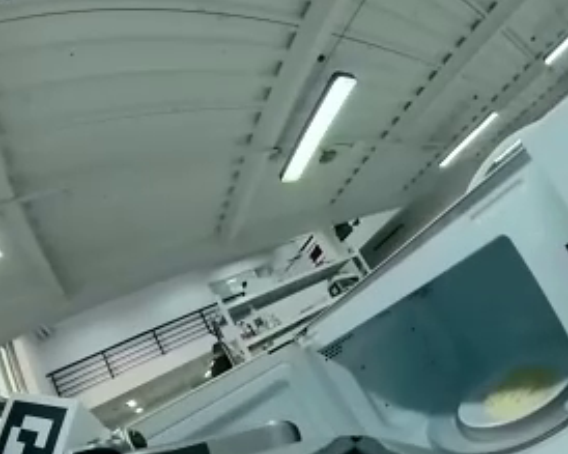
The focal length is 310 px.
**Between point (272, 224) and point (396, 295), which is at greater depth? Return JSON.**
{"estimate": "point (272, 224)"}

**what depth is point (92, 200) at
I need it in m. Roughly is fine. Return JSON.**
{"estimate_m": 2.5}

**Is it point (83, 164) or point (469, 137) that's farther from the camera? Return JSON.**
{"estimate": "point (469, 137)"}

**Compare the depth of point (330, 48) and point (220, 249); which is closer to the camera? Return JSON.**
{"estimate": "point (330, 48)"}

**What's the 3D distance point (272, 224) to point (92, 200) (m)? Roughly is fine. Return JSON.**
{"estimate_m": 2.1}

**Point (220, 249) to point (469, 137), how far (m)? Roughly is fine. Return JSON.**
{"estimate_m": 3.8}

